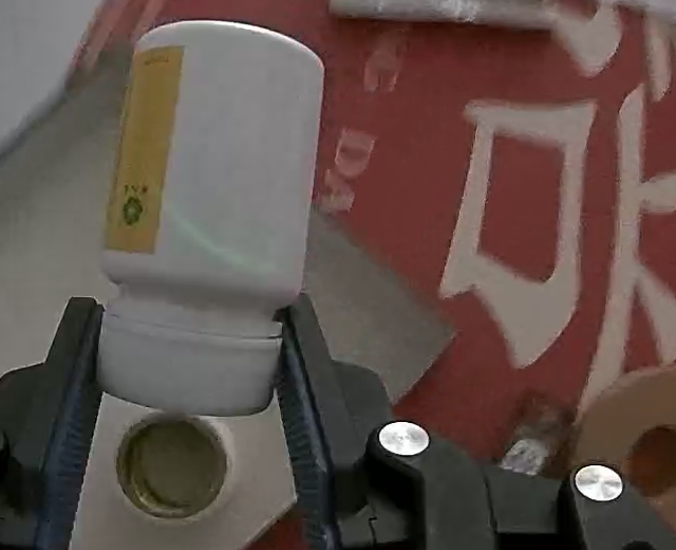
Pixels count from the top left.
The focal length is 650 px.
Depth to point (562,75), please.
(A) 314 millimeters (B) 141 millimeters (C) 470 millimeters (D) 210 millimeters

(A)

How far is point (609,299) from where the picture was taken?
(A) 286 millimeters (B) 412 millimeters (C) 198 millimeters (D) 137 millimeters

(A)

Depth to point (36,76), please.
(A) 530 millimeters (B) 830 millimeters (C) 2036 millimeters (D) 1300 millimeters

(B)

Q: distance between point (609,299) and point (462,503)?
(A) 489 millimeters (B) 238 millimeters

(B)

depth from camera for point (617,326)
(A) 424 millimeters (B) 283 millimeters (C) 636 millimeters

(B)

